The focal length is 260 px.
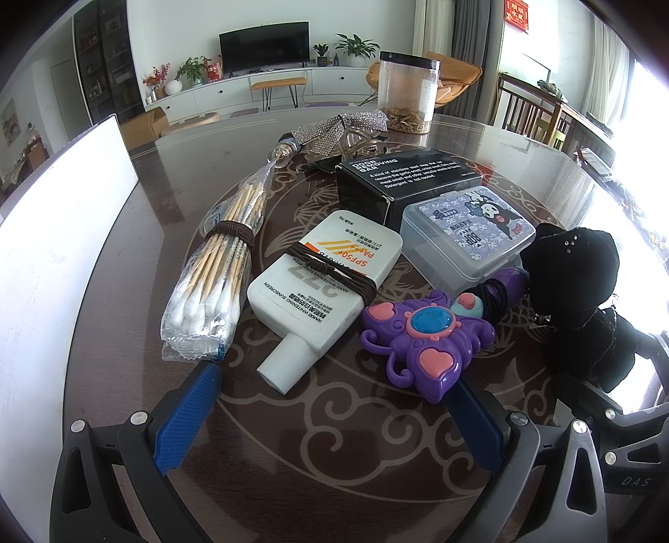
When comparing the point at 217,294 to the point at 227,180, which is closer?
the point at 217,294

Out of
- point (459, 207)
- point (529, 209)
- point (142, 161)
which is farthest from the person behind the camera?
point (142, 161)

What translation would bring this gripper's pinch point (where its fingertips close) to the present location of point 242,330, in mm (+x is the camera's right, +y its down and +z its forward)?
(-46, -13, 4)

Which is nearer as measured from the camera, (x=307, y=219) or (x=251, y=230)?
(x=251, y=230)

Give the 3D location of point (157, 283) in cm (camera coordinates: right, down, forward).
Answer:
(-11.9, -0.5, 15.4)

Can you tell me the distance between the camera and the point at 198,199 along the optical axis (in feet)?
0.697

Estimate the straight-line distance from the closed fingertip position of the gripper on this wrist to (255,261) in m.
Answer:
0.077

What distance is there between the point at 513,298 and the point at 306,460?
0.134 metres

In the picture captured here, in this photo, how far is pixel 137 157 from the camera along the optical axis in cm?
31.8

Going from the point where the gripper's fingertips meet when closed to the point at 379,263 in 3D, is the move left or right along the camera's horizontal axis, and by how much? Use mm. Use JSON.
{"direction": "right", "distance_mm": 28}

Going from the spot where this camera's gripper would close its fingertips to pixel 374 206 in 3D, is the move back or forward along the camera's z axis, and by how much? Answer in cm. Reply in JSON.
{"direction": "forward", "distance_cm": 2.3}

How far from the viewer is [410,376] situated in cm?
9.5

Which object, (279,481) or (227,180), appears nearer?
(279,481)

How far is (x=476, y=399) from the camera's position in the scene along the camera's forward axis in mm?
78

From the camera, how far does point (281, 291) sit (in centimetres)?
12.3

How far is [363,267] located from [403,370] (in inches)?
2.26

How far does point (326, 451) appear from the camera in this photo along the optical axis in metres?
0.099

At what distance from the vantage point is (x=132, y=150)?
1.169 feet

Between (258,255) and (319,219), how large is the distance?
5.3 cm

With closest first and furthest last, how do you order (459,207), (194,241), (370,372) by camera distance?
(370,372), (459,207), (194,241)

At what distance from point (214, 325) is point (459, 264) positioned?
0.402 ft

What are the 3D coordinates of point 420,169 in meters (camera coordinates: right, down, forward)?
(0.067, -0.088, 0.163)

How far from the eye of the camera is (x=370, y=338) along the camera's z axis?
0.377ft

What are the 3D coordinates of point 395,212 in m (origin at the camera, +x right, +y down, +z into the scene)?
(0.041, -0.047, 0.146)

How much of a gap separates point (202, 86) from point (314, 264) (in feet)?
9.903

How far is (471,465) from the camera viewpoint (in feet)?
0.291

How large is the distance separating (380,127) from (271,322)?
7.20 inches
